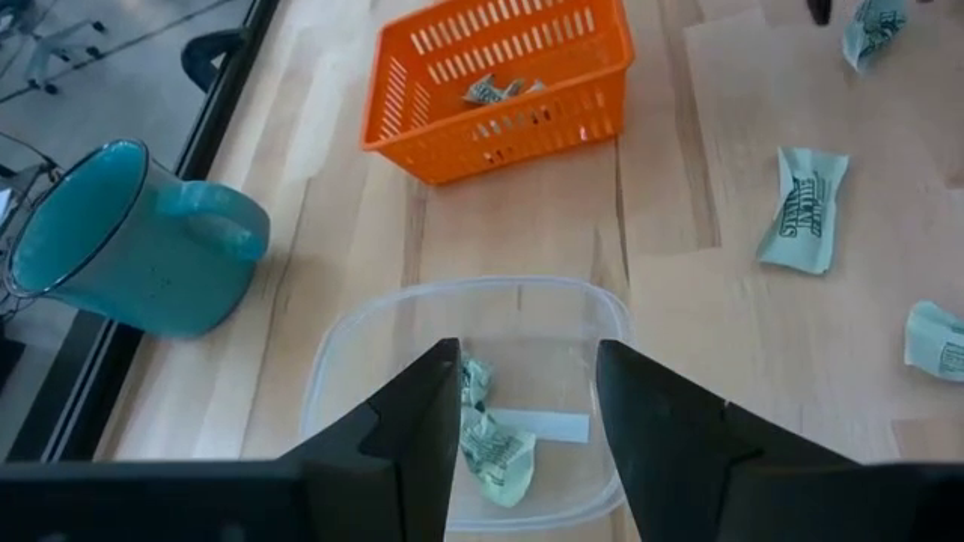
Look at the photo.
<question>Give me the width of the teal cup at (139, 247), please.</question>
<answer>9.4cm.</answer>
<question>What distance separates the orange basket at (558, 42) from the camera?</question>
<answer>32.5cm.</answer>
